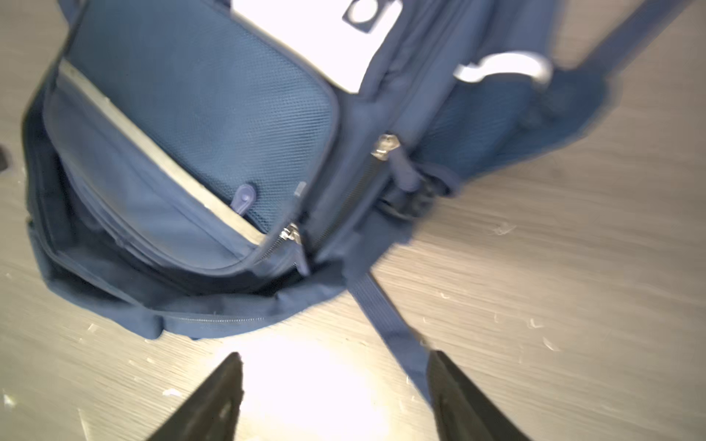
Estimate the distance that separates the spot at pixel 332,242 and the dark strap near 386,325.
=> Looks like 8.9 centimetres.
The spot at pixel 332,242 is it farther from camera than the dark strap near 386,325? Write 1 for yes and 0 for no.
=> 0
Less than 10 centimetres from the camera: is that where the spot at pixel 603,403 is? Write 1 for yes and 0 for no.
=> 0
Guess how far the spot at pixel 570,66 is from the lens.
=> Close to 20.6 centimetres.
